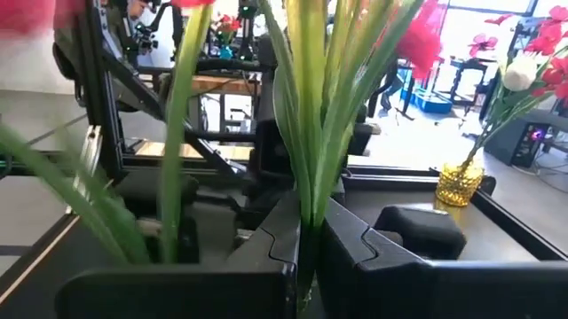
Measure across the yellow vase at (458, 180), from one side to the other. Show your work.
Real size ≈ 7.8 cm
Opposite edges: (451, 205), (463, 167)
Apparent size = √((463 − 451)² + (205 − 167)²) = 40 px
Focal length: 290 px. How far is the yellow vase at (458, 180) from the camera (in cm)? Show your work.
Depth = focal length × real size ÷ apparent size = 290 × 7.8 ÷ 40 = 56.5 cm
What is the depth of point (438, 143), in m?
3.171
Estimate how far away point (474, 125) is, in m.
3.842
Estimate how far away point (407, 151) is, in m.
2.885
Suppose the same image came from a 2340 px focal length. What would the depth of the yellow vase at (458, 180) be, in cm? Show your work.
Depth = focal length × real size ÷ apparent size = 2340 × 7.8 ÷ 40 = 456.3 cm
